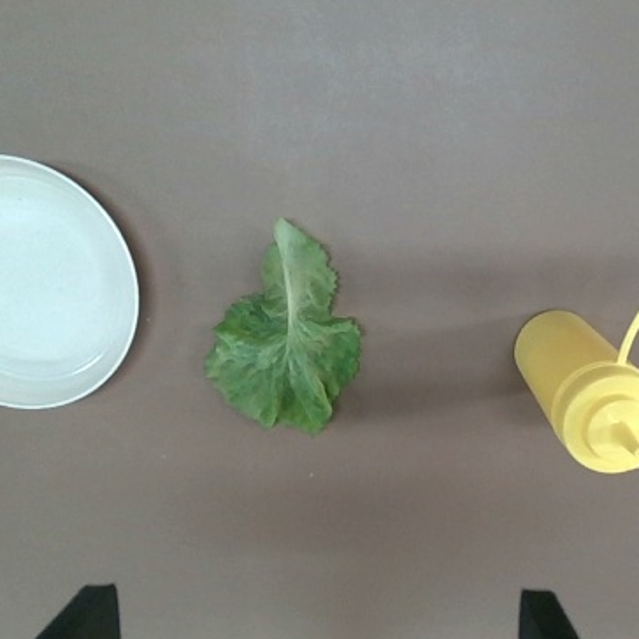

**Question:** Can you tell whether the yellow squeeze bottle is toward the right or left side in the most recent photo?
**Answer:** Right

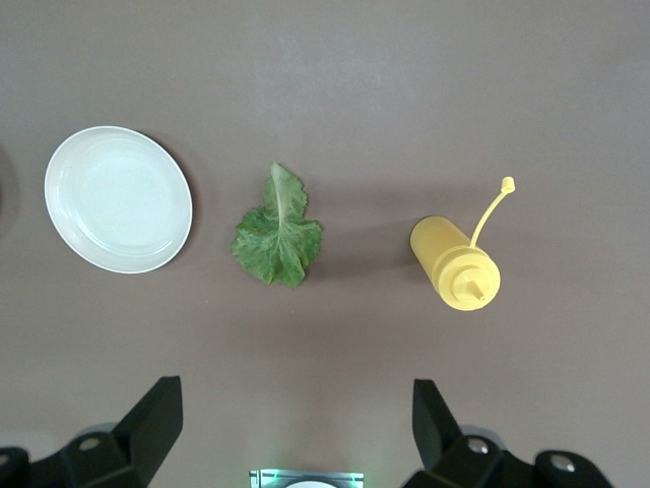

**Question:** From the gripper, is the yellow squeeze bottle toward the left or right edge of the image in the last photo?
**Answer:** Right

